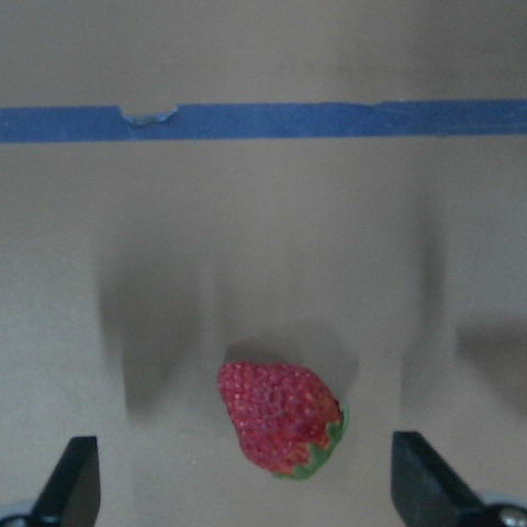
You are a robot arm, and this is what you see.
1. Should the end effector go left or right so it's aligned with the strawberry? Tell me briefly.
Right, judging by the image.
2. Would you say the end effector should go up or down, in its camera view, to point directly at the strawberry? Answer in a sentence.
Shift up, then it points at the strawberry.
